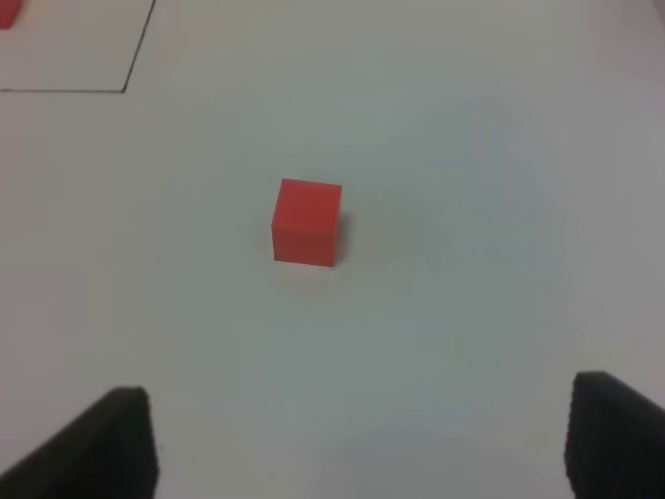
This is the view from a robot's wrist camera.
- How far does the hand have to reach forward to get level with the loose red cube in meters? Round it.
- about 0.26 m
- My fingers vs the loose red cube: how far apart, left to right in meters? Round it.
- 0.01 m left
